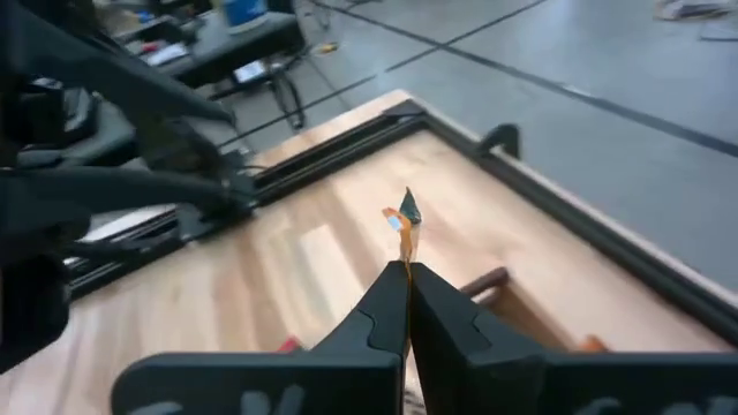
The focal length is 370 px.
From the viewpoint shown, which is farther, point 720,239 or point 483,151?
point 720,239

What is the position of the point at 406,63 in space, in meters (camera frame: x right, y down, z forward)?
(0.281, -1.110, 2.869)

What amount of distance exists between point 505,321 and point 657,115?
1.93m

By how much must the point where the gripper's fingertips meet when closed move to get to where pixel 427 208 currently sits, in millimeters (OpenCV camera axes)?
(64, -20, 382)

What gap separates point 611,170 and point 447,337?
181.1 centimetres

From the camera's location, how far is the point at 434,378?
0.08m

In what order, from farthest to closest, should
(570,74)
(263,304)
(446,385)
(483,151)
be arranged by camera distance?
(570,74)
(483,151)
(263,304)
(446,385)

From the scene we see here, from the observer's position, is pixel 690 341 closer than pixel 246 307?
Yes

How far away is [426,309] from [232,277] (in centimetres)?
45.4

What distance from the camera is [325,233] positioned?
503mm

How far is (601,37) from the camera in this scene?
2.40 meters

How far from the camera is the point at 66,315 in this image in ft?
0.52

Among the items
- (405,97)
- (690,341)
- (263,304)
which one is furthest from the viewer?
(405,97)

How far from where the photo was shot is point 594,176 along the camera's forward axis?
156.1 centimetres

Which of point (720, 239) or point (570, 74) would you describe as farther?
point (570, 74)

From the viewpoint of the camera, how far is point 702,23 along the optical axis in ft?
7.19

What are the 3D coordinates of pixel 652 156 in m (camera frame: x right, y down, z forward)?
(1.184, -0.221, 1.558)

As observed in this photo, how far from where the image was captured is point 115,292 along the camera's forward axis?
52.3 cm

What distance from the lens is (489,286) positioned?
1.045 feet

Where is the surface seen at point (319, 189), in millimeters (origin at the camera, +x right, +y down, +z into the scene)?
(-77, -30, 580)

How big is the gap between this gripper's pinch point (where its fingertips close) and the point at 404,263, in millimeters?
5

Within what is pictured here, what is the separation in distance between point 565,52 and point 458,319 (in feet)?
9.26

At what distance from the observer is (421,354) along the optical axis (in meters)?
0.09

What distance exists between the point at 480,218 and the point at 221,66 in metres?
0.69

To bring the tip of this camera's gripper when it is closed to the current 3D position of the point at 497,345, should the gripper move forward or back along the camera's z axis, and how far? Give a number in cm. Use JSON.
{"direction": "back", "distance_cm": 4.8}

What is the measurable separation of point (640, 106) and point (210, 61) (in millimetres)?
1951

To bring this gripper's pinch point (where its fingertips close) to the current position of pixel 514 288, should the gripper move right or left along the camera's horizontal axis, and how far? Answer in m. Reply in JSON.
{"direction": "right", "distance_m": 0.113}
